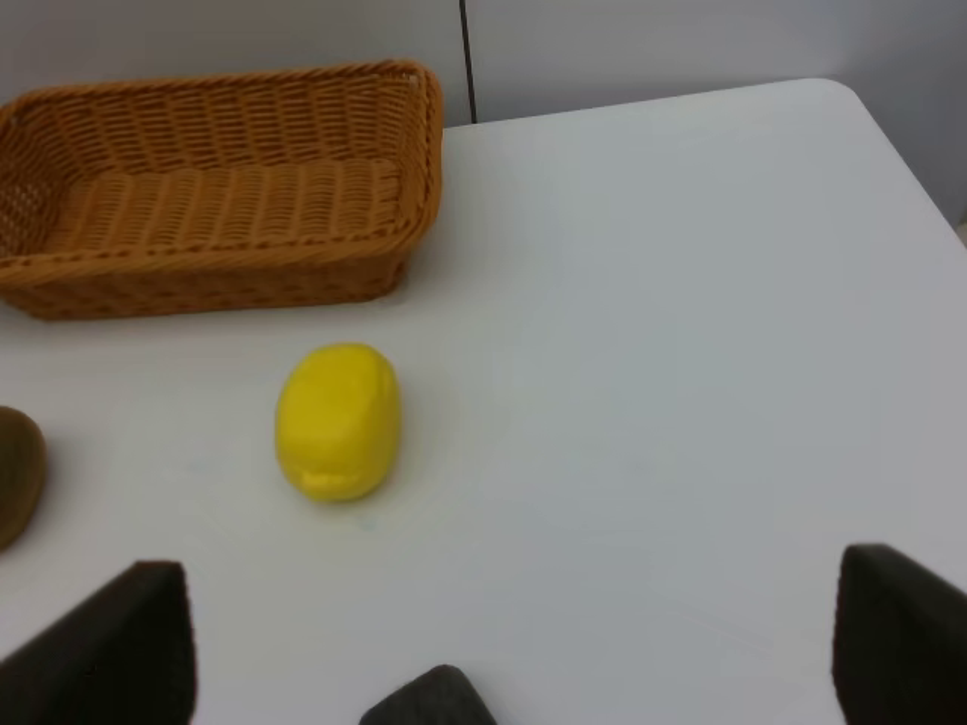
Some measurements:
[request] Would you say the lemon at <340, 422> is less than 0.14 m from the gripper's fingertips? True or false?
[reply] False
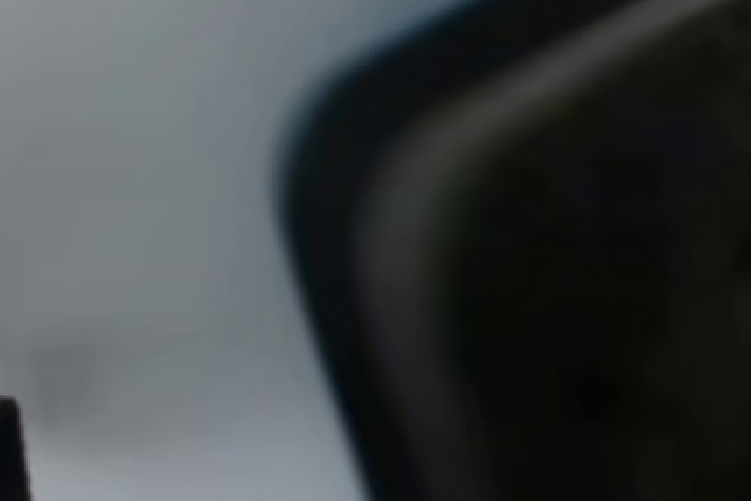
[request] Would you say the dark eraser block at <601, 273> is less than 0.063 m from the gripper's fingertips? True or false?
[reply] True
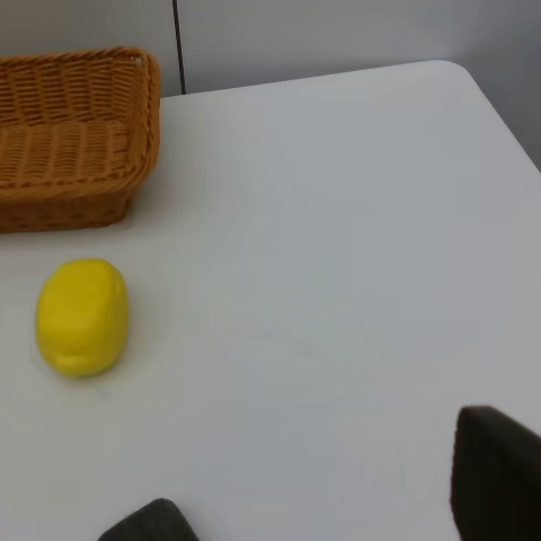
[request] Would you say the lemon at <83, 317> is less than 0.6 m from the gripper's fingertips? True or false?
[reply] True
